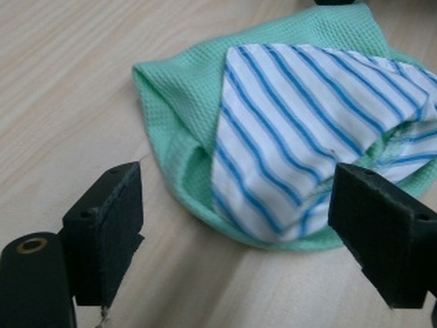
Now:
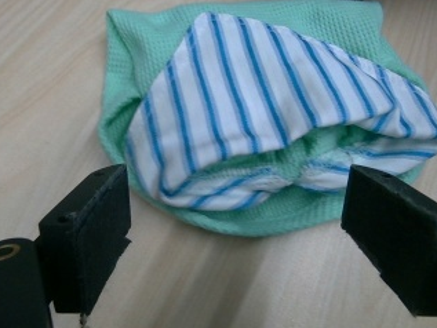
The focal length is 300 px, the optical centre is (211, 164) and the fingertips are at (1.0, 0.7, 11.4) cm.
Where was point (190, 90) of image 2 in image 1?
[253, 126]
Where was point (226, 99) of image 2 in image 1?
[287, 126]
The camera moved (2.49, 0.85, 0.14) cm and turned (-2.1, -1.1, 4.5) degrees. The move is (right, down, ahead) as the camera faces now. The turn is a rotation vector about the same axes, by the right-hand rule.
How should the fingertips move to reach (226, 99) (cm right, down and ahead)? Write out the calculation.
Match in image 1: (287, 126)
Lens distortion: small
With the camera's turn undone = (287, 126) rotated by (2.1, 1.1, -4.5) degrees = (290, 108)
Shift in x = 290 - 226 = 64 px
Pixels from centre = 290 - 211 = 79 px
Depth = (focal length · move right - pixels from centre · move ahead) / shift = (300 · 2.49 - 79 · 0.14) / 64 = (747 - 11.06) / 64 = 735.94 / 64 = 11.5 cm
Right of the camera = (x - centre x) · depth / focal length = (226 - 211) · 11.5 / 300 = 0.6 cm
Down from the camera = (y - centre y) · depth / focal length = (99 - 164) · 11.5 / 300 = -2.5 cm
Offset = (right, down, depth) - fingertips = (0.6, -2.5, 11.5) - (1.0, 0.7, 11.4) = (-0.4, -3.2, 0.1) cm
Is that point where the fingertips would close? no
